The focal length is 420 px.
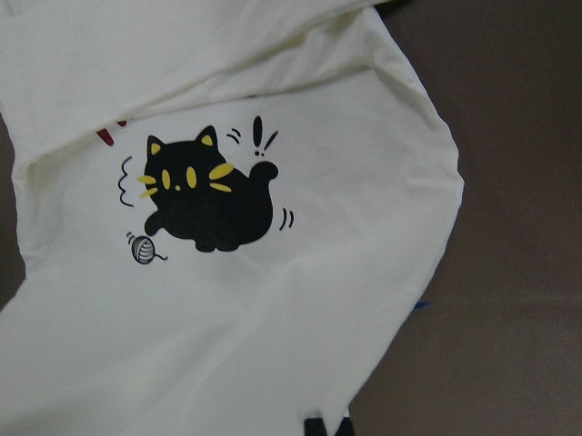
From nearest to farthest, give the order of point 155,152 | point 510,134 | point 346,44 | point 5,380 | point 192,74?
point 510,134 → point 346,44 → point 192,74 → point 155,152 → point 5,380

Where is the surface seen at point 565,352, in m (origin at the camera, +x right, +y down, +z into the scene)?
(0.216, 0.108, 0.332)

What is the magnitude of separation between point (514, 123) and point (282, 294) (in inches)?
9.53

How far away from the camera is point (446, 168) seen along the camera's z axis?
1.121 ft

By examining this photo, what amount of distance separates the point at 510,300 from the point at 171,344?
0.324 meters

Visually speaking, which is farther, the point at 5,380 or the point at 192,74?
the point at 5,380

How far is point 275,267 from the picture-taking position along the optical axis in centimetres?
40.1

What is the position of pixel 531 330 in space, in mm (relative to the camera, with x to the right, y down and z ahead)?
(193, 92, 338)

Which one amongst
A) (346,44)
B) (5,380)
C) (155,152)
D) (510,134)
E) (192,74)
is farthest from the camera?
(5,380)

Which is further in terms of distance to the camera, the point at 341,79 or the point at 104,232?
the point at 104,232

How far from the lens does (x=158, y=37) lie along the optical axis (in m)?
0.401

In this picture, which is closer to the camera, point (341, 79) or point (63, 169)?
point (341, 79)

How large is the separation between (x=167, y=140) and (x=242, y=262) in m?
0.142

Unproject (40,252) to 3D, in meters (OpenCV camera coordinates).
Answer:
(-0.300, 0.042, 0.501)

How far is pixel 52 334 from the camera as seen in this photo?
0.479 meters

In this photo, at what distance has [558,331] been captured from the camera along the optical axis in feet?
1.087

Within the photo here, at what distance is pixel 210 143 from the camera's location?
406 millimetres

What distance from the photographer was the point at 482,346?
352mm

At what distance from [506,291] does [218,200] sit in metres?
0.267

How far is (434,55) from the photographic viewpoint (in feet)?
1.094

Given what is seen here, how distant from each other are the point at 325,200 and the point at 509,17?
0.655 ft

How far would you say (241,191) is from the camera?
404 mm

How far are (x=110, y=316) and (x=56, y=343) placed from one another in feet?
0.233
